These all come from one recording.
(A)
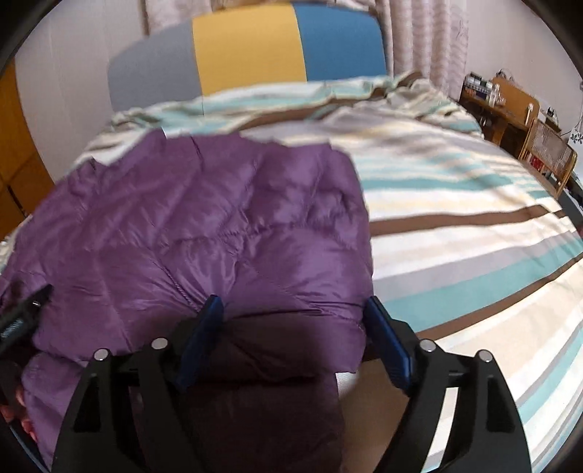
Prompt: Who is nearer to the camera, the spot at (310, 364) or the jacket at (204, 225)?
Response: The spot at (310, 364) is nearer the lens.

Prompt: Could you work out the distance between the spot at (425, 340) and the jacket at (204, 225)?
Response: roughly 0.138 m

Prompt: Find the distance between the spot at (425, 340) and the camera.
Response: I'd say 0.068 m.

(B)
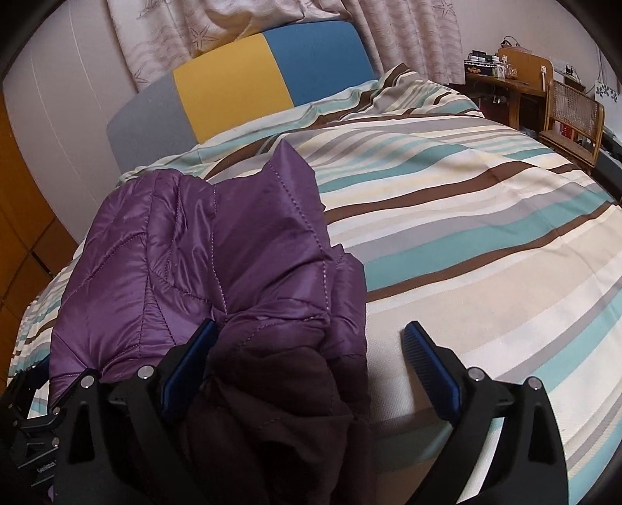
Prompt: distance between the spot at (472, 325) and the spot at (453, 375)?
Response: Roughly 0.057 m.

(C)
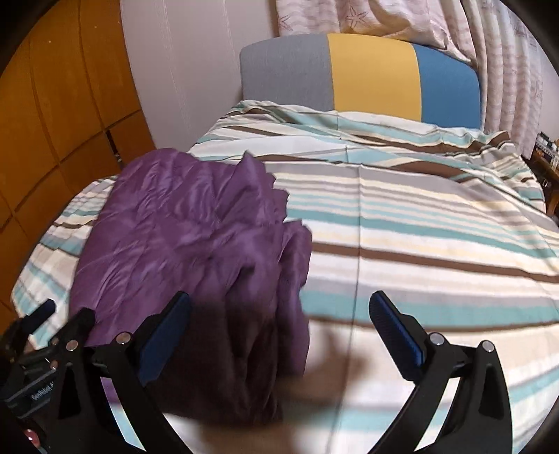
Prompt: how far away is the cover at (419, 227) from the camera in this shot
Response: Roughly 0.243 m from the viewpoint.

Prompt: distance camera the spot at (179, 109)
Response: It's roughly 1.174 m from the lens.

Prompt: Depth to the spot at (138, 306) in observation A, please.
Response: 0.107 m or so.

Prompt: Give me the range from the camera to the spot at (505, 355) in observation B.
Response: Estimated at 0.088 m.

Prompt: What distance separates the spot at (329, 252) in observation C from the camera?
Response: Close to 0.236 m.

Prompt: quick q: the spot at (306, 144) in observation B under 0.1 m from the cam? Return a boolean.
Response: False

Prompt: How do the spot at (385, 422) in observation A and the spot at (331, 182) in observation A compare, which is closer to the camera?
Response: The spot at (385, 422) in observation A, by the look of it.

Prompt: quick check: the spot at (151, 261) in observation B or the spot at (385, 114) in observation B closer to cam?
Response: The spot at (151, 261) in observation B is nearer.

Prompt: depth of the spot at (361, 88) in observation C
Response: Somewhere near 0.662 m.

